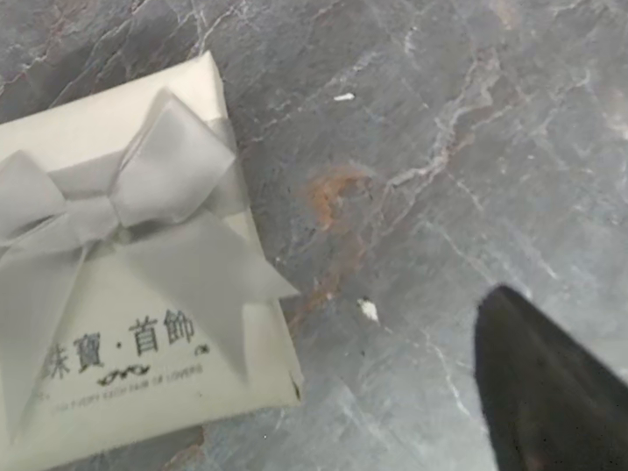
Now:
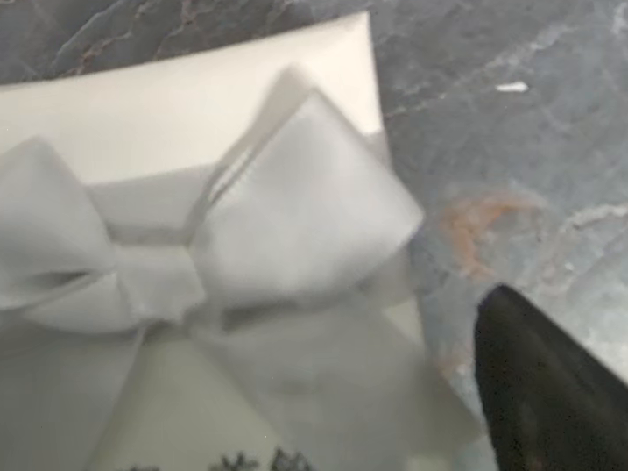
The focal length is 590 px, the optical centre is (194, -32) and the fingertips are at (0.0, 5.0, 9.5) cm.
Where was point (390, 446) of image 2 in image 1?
[232, 299]
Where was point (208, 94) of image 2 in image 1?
[119, 109]
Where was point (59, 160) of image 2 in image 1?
[33, 160]
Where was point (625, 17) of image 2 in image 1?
[411, 42]
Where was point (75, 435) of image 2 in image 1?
[47, 319]
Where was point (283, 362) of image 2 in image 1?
[166, 256]
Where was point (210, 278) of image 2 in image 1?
[119, 209]
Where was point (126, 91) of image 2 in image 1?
[72, 115]
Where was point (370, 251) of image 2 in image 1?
[207, 180]
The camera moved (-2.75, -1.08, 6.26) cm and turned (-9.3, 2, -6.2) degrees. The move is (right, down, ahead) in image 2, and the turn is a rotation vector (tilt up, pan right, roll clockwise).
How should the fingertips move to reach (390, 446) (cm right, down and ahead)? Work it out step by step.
Same point in image 1: (232, 299)
Lens distortion: small
With the camera's turn undone = (232, 299) rotated by (9.3, -2, 6.2) degrees = (181, 184)
Disparity in y = 184 - 446 = -262 px
Pixels from centre = 184 - (-32) = 216 px
Depth = (focal length × move down - pixels from centre × move ahead) / disparity = (590 × (-1.08) - 216 × 6.26) / (-262) = (-637.2 - 1352.16) / (-262) = -1989.36 / (-262) = 7.6 cm
Right of the camera ≈ 2.5 cm
Down from the camera ≈ 5.8 cm
Offset = (right, down, depth) - fingertips = (2.5, 5.8, 7.6) - (0.0, 5.0, 9.5) = (2.5, 0.8, -1.9) cm
Between the fingers? maybe
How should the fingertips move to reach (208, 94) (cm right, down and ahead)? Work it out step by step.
Same point in image 1: (119, 109)
Lens distortion: small
With the camera's turn undone = (119, 109) rotated by (9.3, -2, 6.2) degrees = (91, 2)
Disparity in x = 91 - 208 = -117 px
Pixels from centre = 91 - 194 = -103 px
Depth = (focal length × move right - pixels from centre × move ahead) / disparity = (590 × (-2.75) - (-103) × 6.26) / (-117) = (-1622.5 - (-644.78)) / (-117) = -977.72 / (-117) = 8.4 cm
Right of the camera = (x - centre x) × depth / focal length = (208 - 194) × 8.4 / 590 = 0.2 cm
Down from the camera = (y - centre y) × depth / focal length = (94 - (-32)) × 8.4 / 590 = 1.8 cm
Offset = (right, down, depth) - fingertips = (0.2, 1.8, 8.4) - (0.0, 5.0, 9.5) = (0.2, -3.2, -1.1) cm
Between the fingers? no
